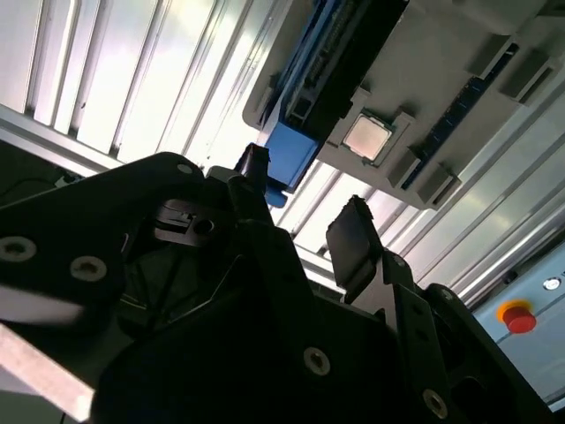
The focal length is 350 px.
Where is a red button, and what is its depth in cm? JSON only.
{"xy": [518, 320], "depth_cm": 37.0}
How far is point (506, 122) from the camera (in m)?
0.314
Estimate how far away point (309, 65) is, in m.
0.154
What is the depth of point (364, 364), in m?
0.076
